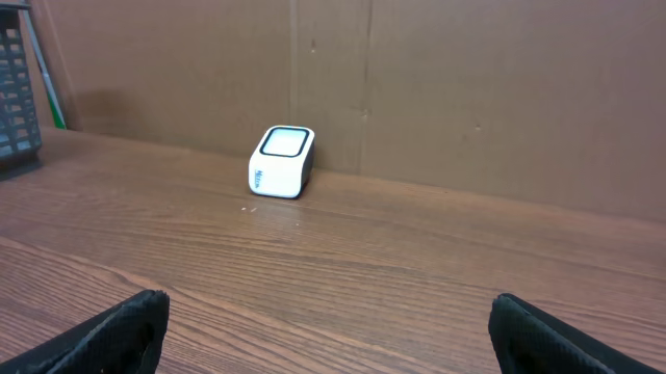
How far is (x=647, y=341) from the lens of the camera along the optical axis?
1.052 feet

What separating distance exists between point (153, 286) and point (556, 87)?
609mm

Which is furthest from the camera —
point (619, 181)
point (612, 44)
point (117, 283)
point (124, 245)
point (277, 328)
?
point (619, 181)

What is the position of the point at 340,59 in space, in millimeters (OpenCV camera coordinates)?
(19, -222, 594)

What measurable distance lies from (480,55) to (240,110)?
460mm

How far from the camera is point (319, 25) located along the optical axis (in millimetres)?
582

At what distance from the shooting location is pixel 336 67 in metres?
0.601

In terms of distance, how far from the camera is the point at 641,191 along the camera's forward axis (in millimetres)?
521

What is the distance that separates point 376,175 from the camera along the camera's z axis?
658mm

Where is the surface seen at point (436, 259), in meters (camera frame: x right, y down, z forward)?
(0.134, 0.093, 0.426)

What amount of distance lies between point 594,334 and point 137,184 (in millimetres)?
674

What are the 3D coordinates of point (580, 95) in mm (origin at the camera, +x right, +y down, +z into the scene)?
(373, -135, 498)

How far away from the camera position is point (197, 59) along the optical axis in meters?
0.694

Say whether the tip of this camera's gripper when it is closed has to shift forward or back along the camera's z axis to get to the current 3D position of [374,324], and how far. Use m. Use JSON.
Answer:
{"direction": "forward", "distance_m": 0.234}

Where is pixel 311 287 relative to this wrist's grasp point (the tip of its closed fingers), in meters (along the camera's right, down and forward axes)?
(-0.020, 0.078, 0.279)

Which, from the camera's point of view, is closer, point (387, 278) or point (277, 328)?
point (277, 328)

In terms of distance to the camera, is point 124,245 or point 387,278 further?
point 124,245

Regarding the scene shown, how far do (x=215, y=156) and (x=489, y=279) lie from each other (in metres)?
0.580

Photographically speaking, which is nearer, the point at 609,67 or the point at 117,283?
the point at 117,283

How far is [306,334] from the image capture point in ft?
1.038

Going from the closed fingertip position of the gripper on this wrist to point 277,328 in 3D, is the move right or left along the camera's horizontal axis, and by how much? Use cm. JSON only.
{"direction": "left", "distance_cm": 5.0}

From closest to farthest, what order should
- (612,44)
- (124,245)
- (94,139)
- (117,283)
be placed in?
1. (117,283)
2. (124,245)
3. (612,44)
4. (94,139)

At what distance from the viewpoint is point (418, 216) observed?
0.523 meters

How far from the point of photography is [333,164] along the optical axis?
2.232 feet

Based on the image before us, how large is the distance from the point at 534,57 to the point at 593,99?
0.349 ft

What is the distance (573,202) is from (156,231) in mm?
655

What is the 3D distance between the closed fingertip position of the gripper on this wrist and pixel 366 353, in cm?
23.6
